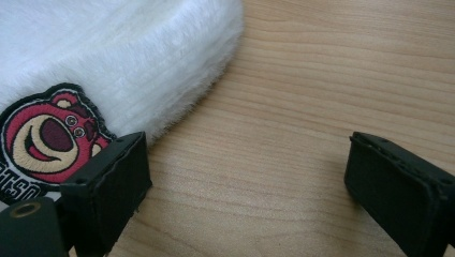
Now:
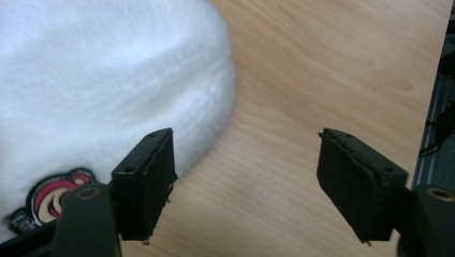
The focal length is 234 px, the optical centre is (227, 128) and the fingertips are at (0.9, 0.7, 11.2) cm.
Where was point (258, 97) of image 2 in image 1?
[270, 15]
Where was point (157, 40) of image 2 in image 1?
out of view
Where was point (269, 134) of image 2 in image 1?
[296, 44]
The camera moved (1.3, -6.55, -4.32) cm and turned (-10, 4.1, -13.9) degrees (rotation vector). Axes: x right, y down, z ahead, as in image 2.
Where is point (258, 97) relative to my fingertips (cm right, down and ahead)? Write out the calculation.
In image 1: (270, 15)
Lens distortion: small
Corrected for the turn = (270, 15) rotated by (10, -4.1, 13.9) degrees = (290, -24)
Parallax in y = -24 − 97 = -121 px
Pixels from centre = -24 − 128 = -152 px
Depth = (focal length × move down − pixels from centre × move ahead) ÷ parallax = (234 × (-6.55) − (-152) × (-4.32)) ÷ (-121) = (-1532.7 − 656.64) ÷ (-121) = -2189.34 ÷ (-121) = 18.1 cm
Right of the camera = (x − centre x) × depth ÷ focal length = (258 − 227) × 18.1 ÷ 234 = 2.4 cm
Down from the camera = (y − centre y) × depth ÷ focal length = (97 − 128) × 18.1 ÷ 234 = -2.4 cm
Offset = (right, down, depth) − fingertips = (2.4, -2.4, 18.1) − (0.9, 0.7, 11.2) = (1.5, -3.1, 6.9) cm
Between the fingers? no
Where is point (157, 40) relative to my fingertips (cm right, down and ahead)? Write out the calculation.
In image 1: out of view, so can't triangulate
Depth ≈ 15.9 cm
Right of the camera = (x − centre x) × depth ÷ focal length = (157 − 227) × 15.9 ÷ 234 = -4.8 cm
Down from the camera = (y − centre y) × depth ÷ focal length = (40 − 128) × 15.9 ÷ 234 = -6.0 cm
Offset = (right, down, depth) − fingertips = (-4.8, -6.0, 15.9) − (0.9, 0.7, 11.2) = (-5.7, -6.7, 4.7) cm
Between the fingers? no
